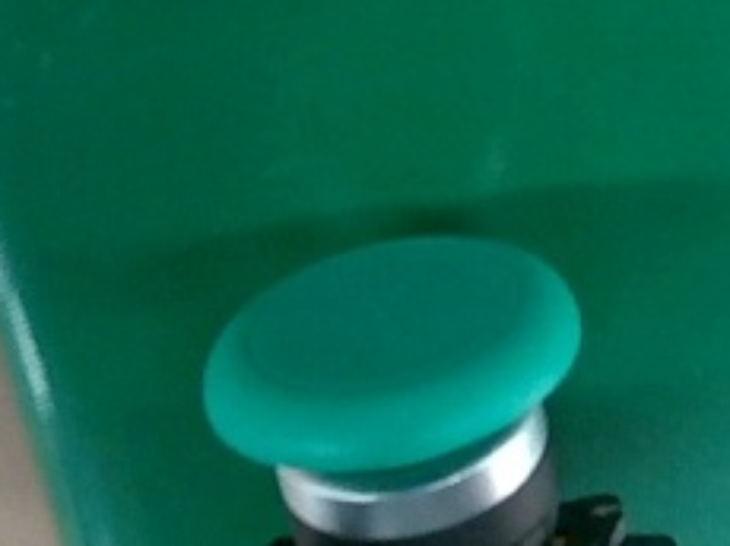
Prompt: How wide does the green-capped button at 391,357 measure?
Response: Something like 4.2 centimeters.

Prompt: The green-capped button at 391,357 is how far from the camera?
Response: It's roughly 13.6 centimeters from the lens.

